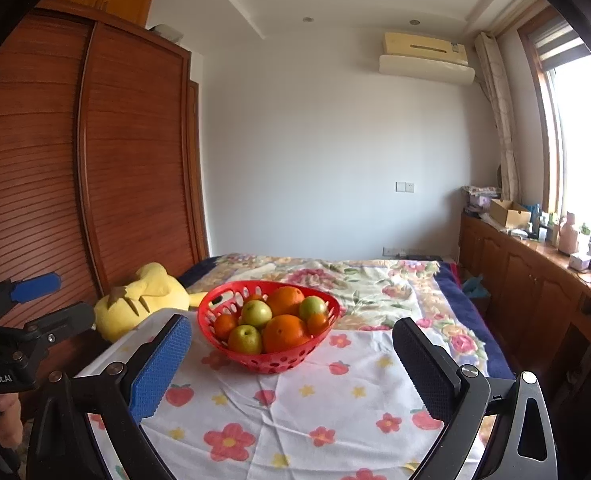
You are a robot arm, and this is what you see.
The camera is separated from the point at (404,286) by 114.7 centimetres.
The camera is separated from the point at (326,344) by 43.0 centimetres.
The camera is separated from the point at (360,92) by 178.4 centimetres.
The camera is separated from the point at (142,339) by 41.8 centimetres.
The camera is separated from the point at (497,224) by 129.4 centimetres.
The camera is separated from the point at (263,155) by 213.4 centimetres.
